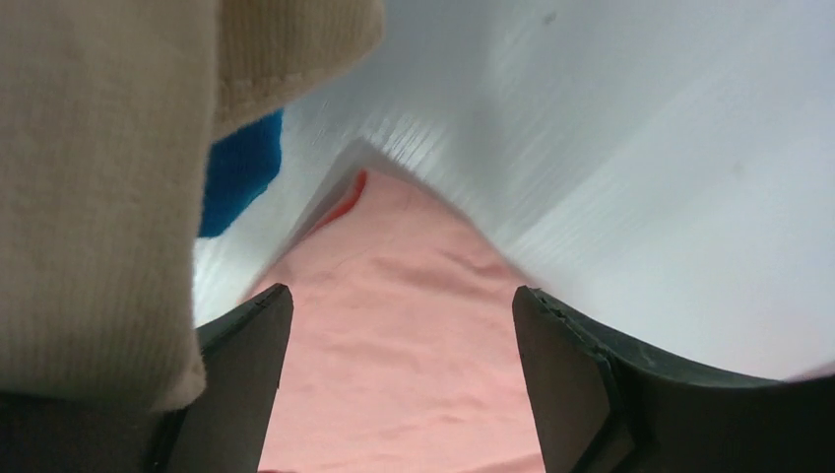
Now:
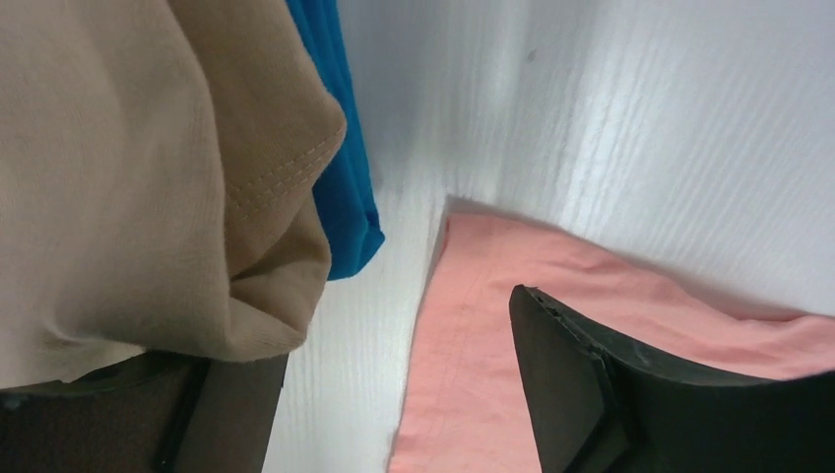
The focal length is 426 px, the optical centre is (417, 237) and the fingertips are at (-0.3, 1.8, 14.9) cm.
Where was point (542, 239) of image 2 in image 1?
[449, 228]
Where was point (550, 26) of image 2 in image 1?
out of view
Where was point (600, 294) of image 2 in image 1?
[479, 295]
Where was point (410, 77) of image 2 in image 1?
out of view
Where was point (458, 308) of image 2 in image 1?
[321, 276]
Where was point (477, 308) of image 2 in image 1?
[342, 281]
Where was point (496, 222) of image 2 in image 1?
[416, 196]
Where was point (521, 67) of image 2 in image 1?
[534, 25]
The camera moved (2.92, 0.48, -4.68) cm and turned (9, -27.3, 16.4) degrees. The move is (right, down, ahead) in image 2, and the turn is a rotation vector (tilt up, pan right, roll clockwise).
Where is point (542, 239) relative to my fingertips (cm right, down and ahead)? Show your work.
In image 1: (449, 228)
Lens distortion: small
Corrected for the turn = (449, 228) rotated by (-9, 27.3, -16.4) degrees = (683, 257)
Disparity in x = 683 - 542 = 141 px
Pixels from centre = 683 - 417 = 266 px
Depth = (focal length × move right - pixels from centre × move ahead) / disparity = (426 × 2.92 - 266 × (-4.68)) / 141 = (1243.92 - (-1244.88)) / 141 = 2488.8 / 141 = 17.7 cm
Right of the camera = (x - centre x) × depth / focal length = (542 - 417) × 17.7 / 426 = 5.2 cm
Down from the camera = (y - centre y) × depth / focal length = (239 - 237) × 17.7 / 426 = 0.1 cm
From the fingertips = (right, down, depth) - fingertips = (5.2, 0.1, 17.7) - (-0.3, 1.8, 14.9) = (5.5, -1.7, 2.8) cm
Between the fingers? no
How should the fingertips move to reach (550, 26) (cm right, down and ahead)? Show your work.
In image 1: out of view, so can't triangulate
Depth ≈ 13.1 cm
Right of the camera = (x - centre x) × depth / focal length = (550 - 417) × 13.1 / 426 = 4.1 cm
Down from the camera = (y - centre y) × depth / focal length = (26 - 237) × 13.1 / 426 = -6.5 cm
From the fingertips = (right, down, depth) - fingertips = (4.1, -6.5, 13.1) - (-0.3, 1.8, 14.9) = (4.4, -8.3, -1.8) cm
Between the fingers? no
